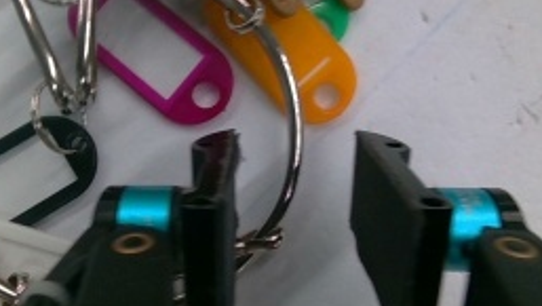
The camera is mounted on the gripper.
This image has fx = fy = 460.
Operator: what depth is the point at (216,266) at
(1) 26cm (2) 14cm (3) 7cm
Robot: 3
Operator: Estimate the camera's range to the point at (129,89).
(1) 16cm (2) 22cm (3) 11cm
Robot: 3
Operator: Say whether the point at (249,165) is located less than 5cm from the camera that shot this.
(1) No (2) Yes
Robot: 1
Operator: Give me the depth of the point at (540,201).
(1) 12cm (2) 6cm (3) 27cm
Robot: 1
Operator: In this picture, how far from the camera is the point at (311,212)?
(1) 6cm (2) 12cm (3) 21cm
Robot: 2
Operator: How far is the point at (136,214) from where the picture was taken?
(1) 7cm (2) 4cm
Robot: 1
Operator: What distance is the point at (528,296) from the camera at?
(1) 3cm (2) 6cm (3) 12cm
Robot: 2
